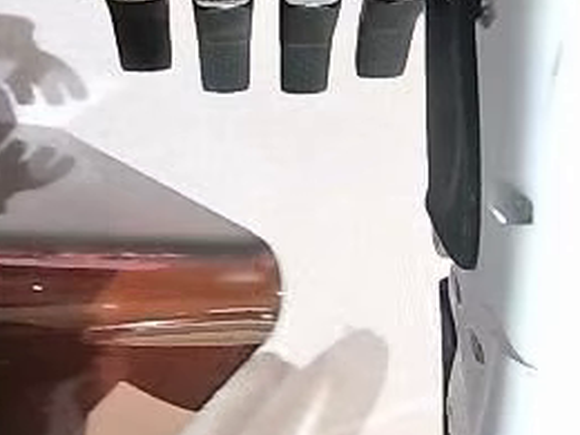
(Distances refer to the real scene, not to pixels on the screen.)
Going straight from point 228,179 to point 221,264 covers 43.2 centimeters.
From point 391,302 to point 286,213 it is 19.9 centimeters.
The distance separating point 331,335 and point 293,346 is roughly 5.3 centimeters.
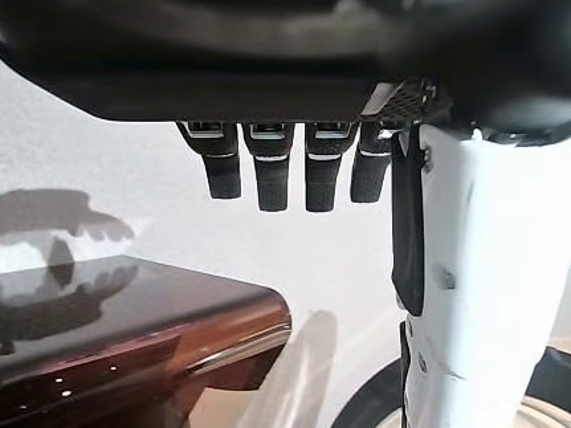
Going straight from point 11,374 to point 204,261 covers 50.9 centimeters.
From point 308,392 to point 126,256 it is 46.6 centimeters.
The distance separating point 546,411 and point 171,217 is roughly 58.0 centimeters.
